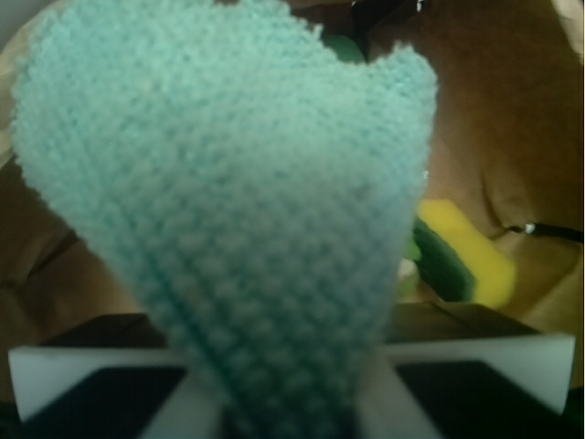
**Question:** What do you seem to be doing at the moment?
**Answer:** I seem to be holding a teal cloth over a brown paper container, either putting it in or taking it out.

**Question:** Find the depth of the spot at pixel (507, 274). (Unit: centimetres)
**Answer:** 11.8

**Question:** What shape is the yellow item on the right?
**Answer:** Roughly a rectangular block

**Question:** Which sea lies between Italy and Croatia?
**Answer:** The Adriatic Sea

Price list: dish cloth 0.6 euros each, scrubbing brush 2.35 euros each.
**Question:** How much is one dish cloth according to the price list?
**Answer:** One dish cloth costs 0.6 euros.

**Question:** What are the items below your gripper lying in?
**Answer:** They are lying in what looks like a brown paper bag or a paper-lined container.

